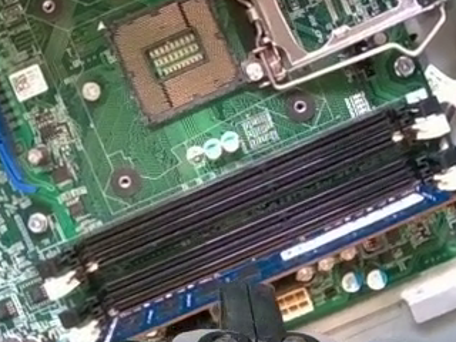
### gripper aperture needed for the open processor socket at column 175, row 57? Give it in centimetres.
4.0cm

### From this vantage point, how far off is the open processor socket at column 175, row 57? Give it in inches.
8.6in

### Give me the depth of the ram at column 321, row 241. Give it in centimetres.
19.6cm

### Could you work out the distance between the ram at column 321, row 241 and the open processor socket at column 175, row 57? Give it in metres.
0.088m

